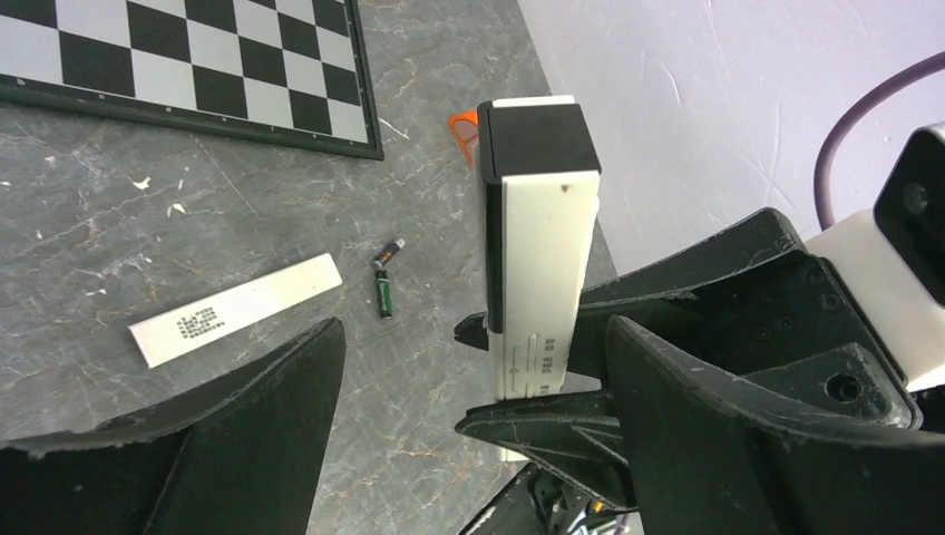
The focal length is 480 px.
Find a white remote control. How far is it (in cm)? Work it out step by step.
Location: (541, 246)
Edge pixels: (485, 250), (591, 246)
Apparent size = √((591 − 485)² + (250 − 246)²) = 106 px
Physical size ≈ 2.2 cm
Depth = focal length × physical size ÷ apparent size = 480 × 2.2 ÷ 106 = 10.0 cm
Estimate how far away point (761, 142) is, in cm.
64.3
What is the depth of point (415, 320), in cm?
45.3
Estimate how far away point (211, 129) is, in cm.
33.9
